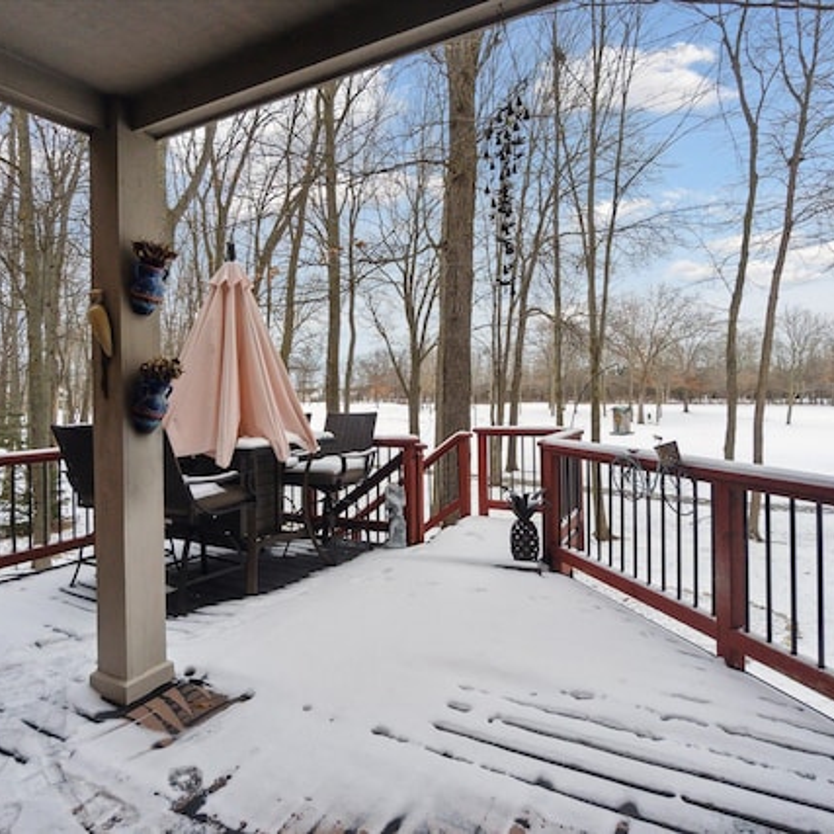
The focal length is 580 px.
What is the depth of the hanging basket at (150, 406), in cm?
244.7
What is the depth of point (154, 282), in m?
2.432
